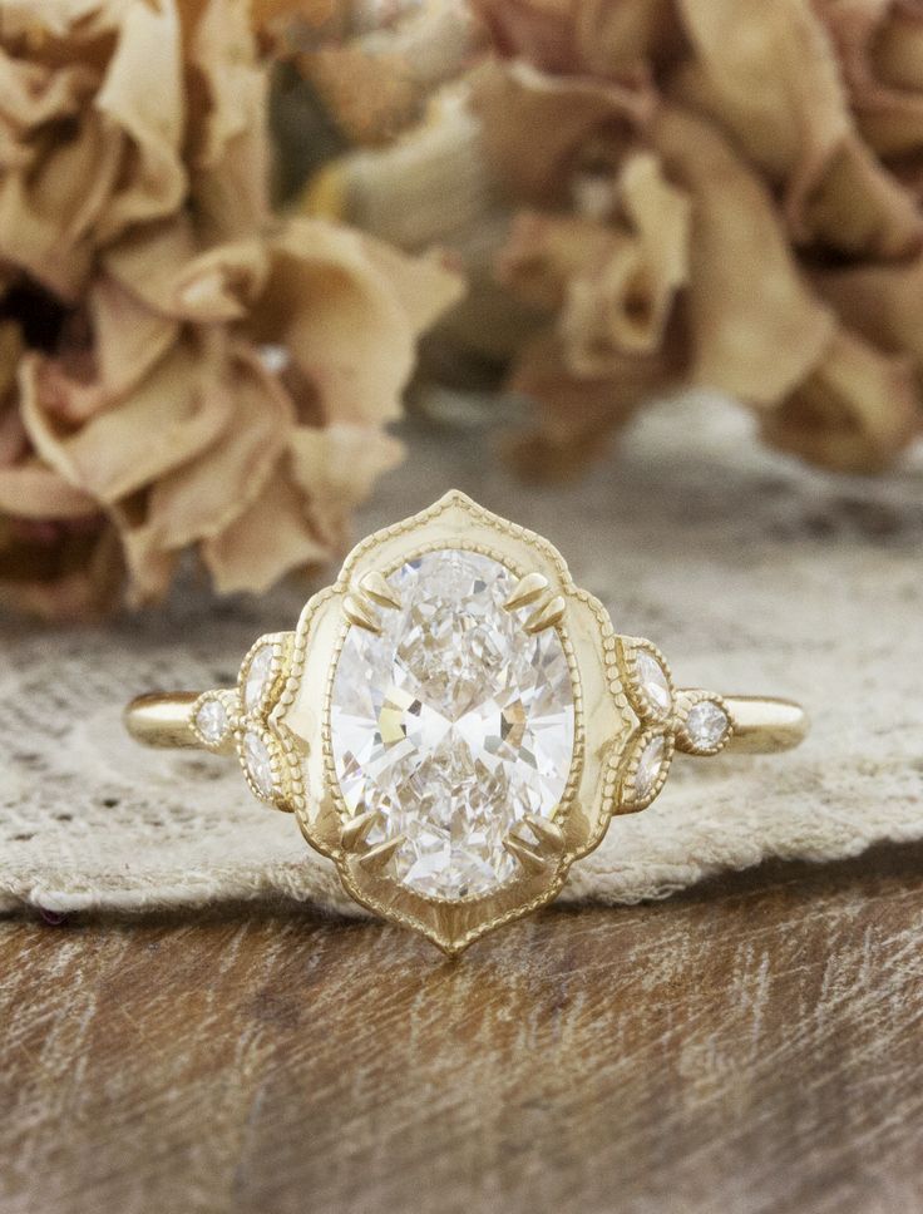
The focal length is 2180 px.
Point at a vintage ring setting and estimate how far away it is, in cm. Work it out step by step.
Pixel: (457, 723)
Endpoints: (126, 717), (803, 723)
Span in pixels = √((803 − 126)² + (723 − 717)²) = 677 px
True span ≈ 1.9 cm
Depth = focal length × true span / span in pixels = 2180 × 1.9 / 677 = 6.1 cm
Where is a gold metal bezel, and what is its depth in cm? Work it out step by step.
Pixel: (588, 725)
Endpoints: (457, 492), (457, 951)
Span in pixels = 951 − 492 = 459 px
True span ≈ 1.3 cm
Depth = focal length × true span / span in pixels = 2180 × 1.3 / 459 = 6.2 cm
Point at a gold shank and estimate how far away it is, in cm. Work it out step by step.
Pixel: (746, 716)
Endpoints: (124, 716), (806, 726)
Span in pixels = √((806 − 124)² + (726 − 716)²) = 682 px
True span ≈ 2.1 cm
Depth = focal length × true span / span in pixels = 2180 × 2.1 / 682 = 6.7 cm
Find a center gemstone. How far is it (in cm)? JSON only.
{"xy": [453, 724], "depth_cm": 6.2}
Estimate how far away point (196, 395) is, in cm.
7.4
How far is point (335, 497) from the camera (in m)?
0.075
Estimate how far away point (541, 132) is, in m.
0.088
